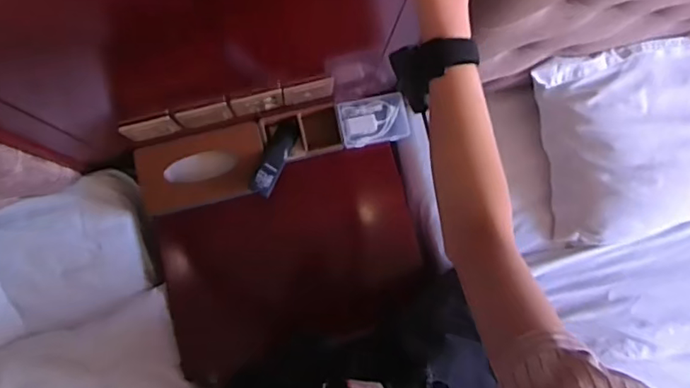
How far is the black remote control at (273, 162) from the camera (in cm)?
105.1
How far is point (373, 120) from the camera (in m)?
1.077
